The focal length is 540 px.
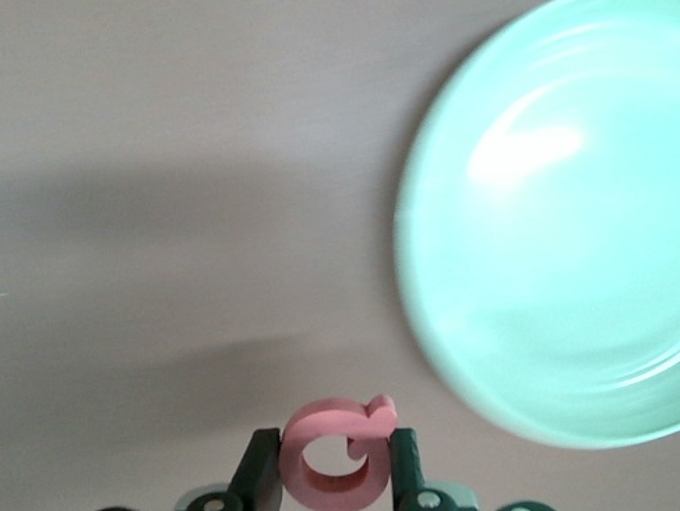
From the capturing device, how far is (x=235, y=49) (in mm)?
221

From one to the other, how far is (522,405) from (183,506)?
0.165 metres

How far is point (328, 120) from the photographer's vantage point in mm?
228

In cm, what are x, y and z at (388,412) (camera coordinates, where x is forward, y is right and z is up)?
(14.5, 1.3, -4.2)

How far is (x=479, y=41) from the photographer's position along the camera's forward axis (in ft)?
0.748

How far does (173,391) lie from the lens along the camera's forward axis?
240 millimetres

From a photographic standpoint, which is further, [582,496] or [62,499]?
[582,496]

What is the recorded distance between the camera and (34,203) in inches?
8.79

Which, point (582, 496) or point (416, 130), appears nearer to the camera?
point (416, 130)

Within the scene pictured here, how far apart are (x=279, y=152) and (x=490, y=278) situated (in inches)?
4.21

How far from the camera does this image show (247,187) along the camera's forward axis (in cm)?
23.0

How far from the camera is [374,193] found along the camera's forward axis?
23.4cm

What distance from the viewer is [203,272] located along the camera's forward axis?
0.233 m

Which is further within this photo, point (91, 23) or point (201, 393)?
point (201, 393)

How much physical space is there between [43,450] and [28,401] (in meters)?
0.023

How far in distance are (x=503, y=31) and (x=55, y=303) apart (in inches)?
8.39

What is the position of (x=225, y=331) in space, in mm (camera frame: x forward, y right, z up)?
(238, -50, -33)

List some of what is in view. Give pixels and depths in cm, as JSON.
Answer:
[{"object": "pink round letter", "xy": [334, 496], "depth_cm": 14.9}, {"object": "green plate", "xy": [603, 215], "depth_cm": 23.9}]
